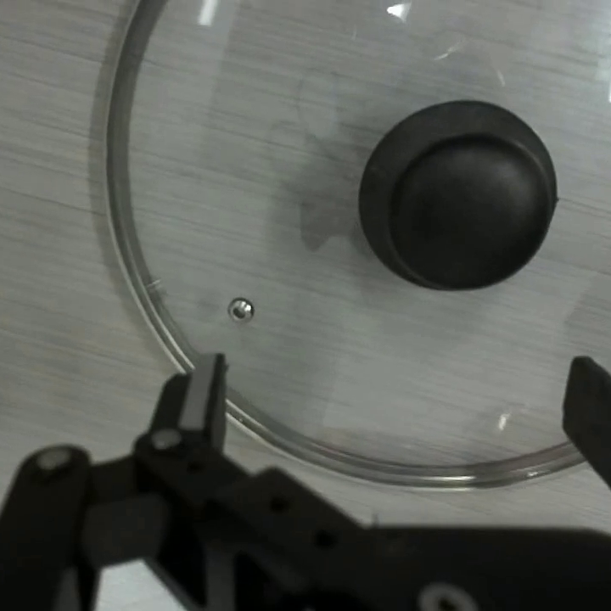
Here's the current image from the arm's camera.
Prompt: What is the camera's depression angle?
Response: 69 deg.

